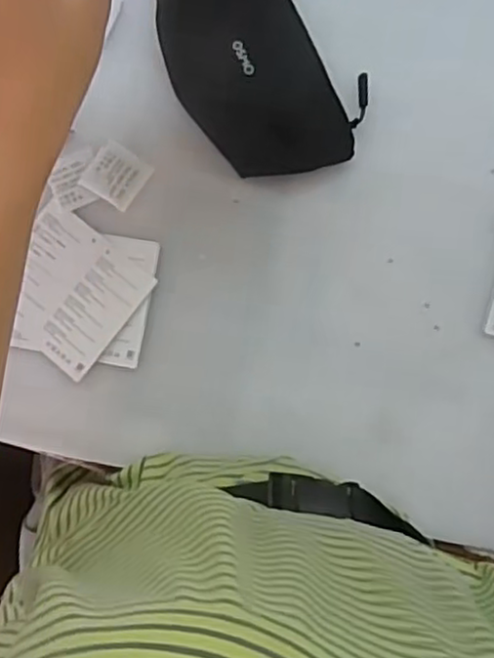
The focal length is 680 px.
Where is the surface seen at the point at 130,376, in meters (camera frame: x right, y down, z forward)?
(-0.081, 0.032, 0.476)

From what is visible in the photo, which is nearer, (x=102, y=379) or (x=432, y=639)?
(x=432, y=639)

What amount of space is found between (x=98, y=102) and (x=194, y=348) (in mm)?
192

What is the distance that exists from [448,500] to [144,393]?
216mm

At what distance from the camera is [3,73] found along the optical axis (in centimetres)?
29.8

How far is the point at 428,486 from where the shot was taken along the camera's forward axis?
1.514ft

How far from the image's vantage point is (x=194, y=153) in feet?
1.574

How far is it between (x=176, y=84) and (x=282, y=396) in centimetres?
23.3

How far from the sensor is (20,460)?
595 mm

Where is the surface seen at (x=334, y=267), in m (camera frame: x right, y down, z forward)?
(0.061, -0.044, 0.474)

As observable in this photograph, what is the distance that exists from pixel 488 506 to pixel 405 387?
0.315ft

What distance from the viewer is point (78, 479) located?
0.523 meters

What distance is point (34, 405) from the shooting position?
1.547 ft

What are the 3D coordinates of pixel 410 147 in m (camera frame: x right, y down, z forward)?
(0.115, -0.128, 0.470)

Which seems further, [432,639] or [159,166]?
[159,166]

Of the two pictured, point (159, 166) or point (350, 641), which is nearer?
point (350, 641)

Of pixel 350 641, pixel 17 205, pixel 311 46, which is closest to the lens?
pixel 350 641

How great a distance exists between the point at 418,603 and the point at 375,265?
0.229 meters

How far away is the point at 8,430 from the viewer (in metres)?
0.465

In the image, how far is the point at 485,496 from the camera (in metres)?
0.467

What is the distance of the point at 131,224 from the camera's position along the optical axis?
0.480 meters

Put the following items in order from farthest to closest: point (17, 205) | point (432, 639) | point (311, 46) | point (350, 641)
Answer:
point (311, 46), point (17, 205), point (432, 639), point (350, 641)

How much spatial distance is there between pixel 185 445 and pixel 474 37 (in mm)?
353
